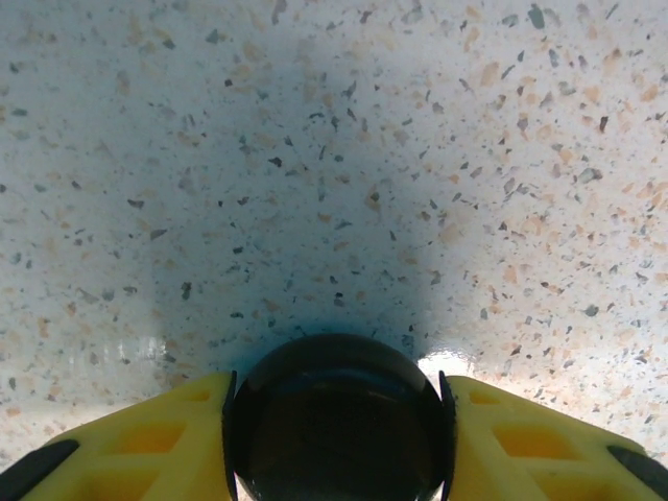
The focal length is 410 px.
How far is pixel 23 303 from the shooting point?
0.291 ft

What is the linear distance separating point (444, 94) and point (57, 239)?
89mm

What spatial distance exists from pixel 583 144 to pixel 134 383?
0.121 meters

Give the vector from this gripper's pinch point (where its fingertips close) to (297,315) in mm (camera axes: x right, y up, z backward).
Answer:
(-10, 18, -5)

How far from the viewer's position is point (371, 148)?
8.9cm

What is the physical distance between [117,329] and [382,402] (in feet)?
0.203

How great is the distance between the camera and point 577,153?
9.5cm

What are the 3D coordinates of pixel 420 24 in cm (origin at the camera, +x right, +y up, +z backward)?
(1.8, 4.7, -8.3)

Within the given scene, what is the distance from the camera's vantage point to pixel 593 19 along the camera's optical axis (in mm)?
87

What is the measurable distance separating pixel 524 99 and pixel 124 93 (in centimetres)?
8.5

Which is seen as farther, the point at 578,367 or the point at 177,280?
the point at 578,367

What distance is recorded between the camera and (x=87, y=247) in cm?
8.7

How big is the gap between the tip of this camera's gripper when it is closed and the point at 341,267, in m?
0.030

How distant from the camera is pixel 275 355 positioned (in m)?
0.085

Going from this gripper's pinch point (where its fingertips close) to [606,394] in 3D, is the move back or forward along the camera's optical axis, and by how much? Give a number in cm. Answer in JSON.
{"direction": "forward", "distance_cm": 2.3}

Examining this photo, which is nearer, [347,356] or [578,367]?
[347,356]

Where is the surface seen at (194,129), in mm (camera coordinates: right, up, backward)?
(-29, 25, -83)

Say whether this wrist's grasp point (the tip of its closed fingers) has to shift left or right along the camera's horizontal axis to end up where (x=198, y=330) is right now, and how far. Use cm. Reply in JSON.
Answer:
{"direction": "left", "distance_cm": 3.3}

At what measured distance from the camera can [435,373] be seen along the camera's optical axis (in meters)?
0.107

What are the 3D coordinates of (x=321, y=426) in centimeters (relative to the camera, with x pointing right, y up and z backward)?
(-0.2, -3.5, -7.9)

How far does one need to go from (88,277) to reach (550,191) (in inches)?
4.27

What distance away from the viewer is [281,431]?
0.079m

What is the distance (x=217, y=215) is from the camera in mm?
89
